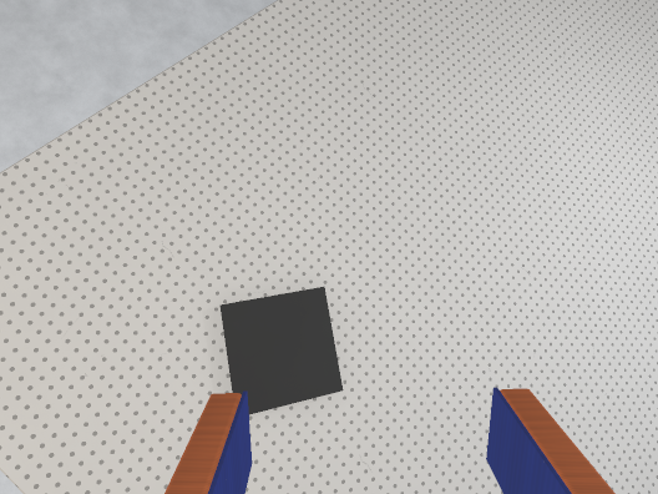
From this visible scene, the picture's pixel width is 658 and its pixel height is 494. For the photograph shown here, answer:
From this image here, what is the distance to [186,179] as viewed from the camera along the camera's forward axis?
36.3 centimetres

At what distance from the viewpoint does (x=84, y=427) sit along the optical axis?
313 millimetres

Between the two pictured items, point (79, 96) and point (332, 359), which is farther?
point (79, 96)

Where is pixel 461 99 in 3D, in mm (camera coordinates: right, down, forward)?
(153, -171, 453)

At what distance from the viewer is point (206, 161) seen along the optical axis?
370mm

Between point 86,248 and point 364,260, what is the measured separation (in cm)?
24.6

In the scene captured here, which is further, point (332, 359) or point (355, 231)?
point (355, 231)

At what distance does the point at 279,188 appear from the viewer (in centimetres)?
38.3

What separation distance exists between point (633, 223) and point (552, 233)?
0.12m

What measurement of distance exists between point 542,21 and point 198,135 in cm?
46.0

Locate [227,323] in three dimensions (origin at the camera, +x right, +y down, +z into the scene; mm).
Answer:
(-88, 66, 343)

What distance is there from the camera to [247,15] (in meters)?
1.22

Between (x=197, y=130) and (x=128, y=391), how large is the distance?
0.23 metres

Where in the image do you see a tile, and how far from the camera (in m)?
(281, 348), 0.350 m

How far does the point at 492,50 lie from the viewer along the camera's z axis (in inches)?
18.76

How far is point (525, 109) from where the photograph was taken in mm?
474

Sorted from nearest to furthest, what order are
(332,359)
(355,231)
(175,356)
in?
(175,356)
(332,359)
(355,231)

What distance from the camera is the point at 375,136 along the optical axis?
16.46 inches
